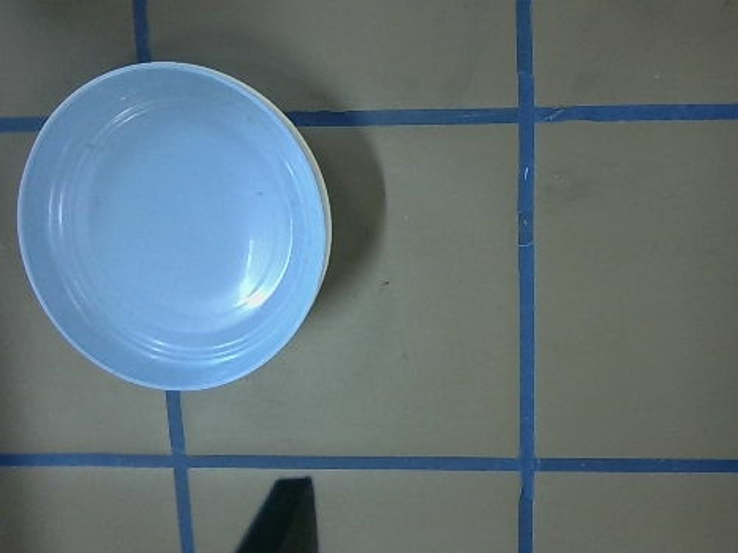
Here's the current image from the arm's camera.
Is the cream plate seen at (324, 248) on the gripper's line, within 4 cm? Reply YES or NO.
NO

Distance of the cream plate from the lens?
~44.6 cm

